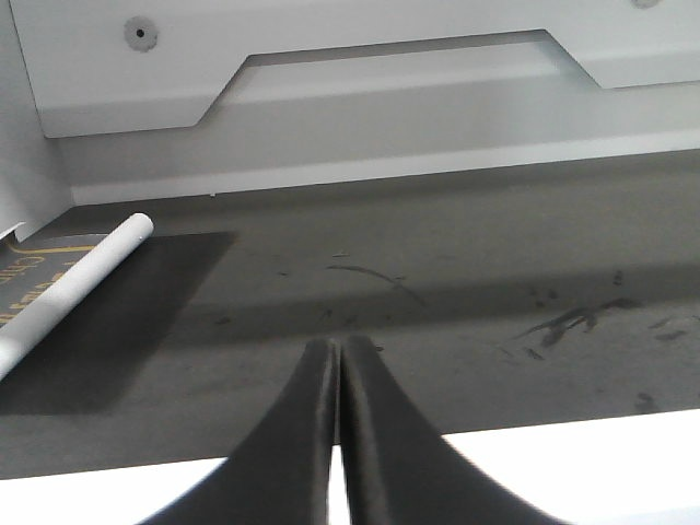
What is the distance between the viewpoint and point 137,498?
304 mm

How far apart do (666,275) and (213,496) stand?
591mm

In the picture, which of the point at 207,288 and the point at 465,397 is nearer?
the point at 465,397

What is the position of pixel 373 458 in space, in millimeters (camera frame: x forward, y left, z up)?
(72, -5, -30)

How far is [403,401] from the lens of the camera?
3.44 inches

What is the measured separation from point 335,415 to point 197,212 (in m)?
0.844

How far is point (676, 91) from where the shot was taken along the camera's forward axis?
98.0 centimetres

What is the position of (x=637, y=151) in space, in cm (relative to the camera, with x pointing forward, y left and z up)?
(102.1, -56.8, 16.2)

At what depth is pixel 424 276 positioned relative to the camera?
0.589 metres

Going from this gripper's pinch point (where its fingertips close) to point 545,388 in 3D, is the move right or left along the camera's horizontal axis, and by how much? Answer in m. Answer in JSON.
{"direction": "right", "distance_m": 0.151}

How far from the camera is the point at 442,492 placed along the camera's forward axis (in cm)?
6.3

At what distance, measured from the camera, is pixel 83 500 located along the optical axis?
30.6 centimetres

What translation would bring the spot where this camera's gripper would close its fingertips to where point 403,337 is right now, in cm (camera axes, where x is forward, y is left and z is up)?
(35.1, -5.9, -5.8)

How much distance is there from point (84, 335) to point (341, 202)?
46.7cm

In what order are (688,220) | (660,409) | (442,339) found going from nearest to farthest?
(660,409)
(442,339)
(688,220)

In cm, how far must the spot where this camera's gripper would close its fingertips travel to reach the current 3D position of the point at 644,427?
27.8

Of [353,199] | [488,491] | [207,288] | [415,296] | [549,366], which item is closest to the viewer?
[488,491]

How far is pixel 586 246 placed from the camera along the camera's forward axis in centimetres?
62.8

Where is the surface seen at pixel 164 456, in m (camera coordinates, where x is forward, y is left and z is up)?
(0.357, 0.112, -0.144)

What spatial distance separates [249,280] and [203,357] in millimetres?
159

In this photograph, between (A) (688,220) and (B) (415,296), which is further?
(A) (688,220)

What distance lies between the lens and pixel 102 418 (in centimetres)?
40.1

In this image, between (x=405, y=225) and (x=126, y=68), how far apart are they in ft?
1.785

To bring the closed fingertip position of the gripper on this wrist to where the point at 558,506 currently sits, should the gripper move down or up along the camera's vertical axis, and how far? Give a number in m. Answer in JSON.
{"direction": "down", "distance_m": 0.107}

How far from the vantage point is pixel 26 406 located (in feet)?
1.391

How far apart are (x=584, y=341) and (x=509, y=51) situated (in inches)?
25.76

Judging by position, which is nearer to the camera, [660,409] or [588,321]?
[660,409]
